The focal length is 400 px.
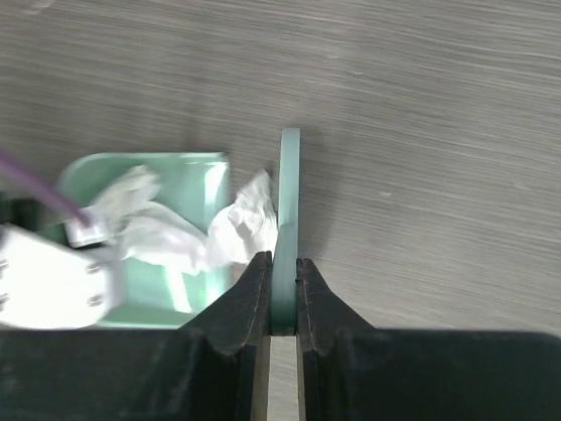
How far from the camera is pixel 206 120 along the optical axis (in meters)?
0.307

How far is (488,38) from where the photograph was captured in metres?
0.266

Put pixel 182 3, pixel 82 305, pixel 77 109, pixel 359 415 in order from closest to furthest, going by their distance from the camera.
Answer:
pixel 359 415
pixel 82 305
pixel 182 3
pixel 77 109

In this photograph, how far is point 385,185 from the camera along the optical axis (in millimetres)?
292

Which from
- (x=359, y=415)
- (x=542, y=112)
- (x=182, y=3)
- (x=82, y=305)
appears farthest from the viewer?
(x=182, y=3)

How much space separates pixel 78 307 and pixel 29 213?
0.071 meters

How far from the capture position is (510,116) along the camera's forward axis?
0.271 metres

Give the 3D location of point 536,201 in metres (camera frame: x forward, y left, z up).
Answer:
(0.276, -0.184, 0.006)

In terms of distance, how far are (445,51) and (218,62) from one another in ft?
0.540

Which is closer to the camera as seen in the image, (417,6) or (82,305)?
(82,305)

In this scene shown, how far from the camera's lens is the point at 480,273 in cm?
28.9

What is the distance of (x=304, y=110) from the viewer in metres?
0.294

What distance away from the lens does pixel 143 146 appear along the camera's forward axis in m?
0.319

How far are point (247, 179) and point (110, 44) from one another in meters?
0.150

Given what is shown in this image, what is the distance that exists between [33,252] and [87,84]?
156mm

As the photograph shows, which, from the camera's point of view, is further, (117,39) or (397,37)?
(117,39)

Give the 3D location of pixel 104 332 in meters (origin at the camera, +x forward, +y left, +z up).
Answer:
(0.035, 0.016, -0.011)

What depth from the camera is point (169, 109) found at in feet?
1.020

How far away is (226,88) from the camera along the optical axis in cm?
30.1

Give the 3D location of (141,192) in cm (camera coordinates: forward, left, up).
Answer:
(30.0, 10.5, 1.3)

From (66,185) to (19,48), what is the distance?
115 mm

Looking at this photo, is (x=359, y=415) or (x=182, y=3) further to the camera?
(x=182, y=3)

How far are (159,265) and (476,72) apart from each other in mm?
281
